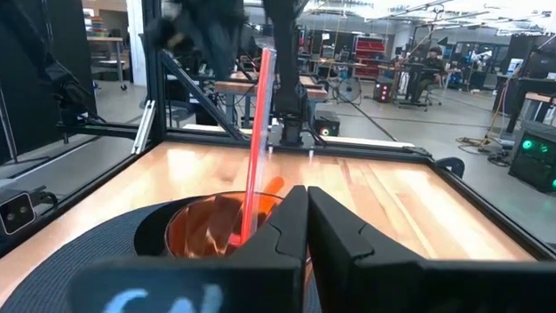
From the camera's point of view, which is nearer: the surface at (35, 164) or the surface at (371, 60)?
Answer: surface at (35, 164)
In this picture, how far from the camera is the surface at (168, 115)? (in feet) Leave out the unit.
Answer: 2.9
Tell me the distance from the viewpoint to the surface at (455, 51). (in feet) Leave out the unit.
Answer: 15.1
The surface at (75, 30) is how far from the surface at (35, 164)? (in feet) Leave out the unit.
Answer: 4.1
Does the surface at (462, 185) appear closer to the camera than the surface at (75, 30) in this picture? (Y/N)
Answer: Y
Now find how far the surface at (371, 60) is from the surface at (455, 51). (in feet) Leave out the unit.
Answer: 4.4
